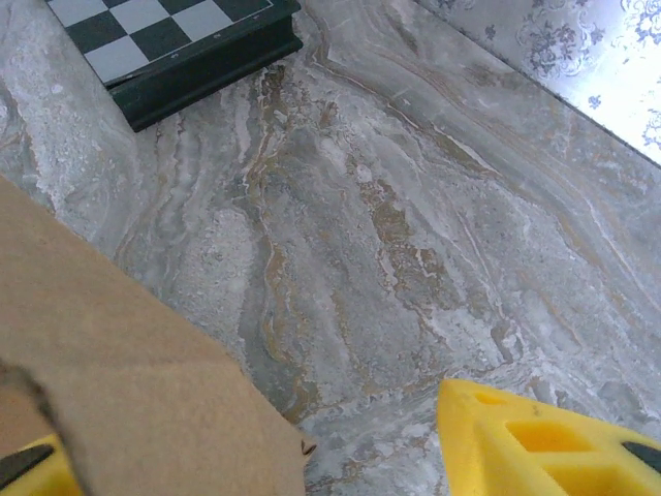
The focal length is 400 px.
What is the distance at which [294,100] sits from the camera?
1.194ft

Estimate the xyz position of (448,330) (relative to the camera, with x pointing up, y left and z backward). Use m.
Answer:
(-0.057, -0.081, -0.281)

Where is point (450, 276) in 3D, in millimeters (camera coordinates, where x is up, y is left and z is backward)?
(-21, -88, -297)

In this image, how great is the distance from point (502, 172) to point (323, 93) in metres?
0.172

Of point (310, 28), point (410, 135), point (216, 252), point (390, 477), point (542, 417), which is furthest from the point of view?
point (310, 28)

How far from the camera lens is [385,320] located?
283 mm

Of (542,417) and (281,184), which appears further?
(281,184)

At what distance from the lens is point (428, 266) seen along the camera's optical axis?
0.300 meters

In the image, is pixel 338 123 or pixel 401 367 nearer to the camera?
pixel 401 367

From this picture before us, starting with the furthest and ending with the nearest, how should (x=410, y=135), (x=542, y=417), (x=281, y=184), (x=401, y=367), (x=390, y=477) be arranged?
(x=410, y=135) > (x=281, y=184) > (x=401, y=367) > (x=390, y=477) > (x=542, y=417)

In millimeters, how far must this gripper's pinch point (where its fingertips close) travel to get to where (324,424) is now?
179

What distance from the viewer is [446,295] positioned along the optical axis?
292mm

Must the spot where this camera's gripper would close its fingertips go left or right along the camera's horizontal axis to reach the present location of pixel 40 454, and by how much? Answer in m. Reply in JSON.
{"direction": "left", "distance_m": 0.047}

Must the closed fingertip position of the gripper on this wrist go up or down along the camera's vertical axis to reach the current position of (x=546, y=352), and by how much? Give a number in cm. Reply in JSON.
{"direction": "down", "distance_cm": 3.6}

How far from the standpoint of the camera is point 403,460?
24.7 centimetres

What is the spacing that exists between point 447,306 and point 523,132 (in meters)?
0.179

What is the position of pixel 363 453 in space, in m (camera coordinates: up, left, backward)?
(-0.127, -0.019, -0.249)

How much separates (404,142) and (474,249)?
111 mm

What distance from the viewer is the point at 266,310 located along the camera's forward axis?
0.285 meters

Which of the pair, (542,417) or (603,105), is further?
(603,105)

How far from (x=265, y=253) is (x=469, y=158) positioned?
0.188m

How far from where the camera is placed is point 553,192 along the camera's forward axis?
0.328 meters

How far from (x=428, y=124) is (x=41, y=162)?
33.0 centimetres

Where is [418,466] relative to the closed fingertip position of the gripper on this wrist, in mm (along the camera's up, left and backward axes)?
(-99, -52, -153)

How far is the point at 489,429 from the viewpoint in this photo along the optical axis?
6.8 centimetres

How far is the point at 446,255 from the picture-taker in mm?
304

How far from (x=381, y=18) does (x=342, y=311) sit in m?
0.311
